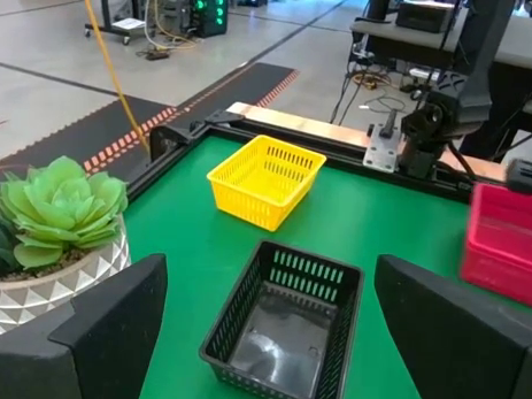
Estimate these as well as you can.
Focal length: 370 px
Which way should the camera pan to push the red basket seen at (511, 265) out of the frame as quickly as possible: left or right?
A: right B: left
=> B
Between the red basket seen at (511, 265) and the image centre, which has the smaller pixel x-coordinate, the object or the centre?
A: the object B: the centre
=> B
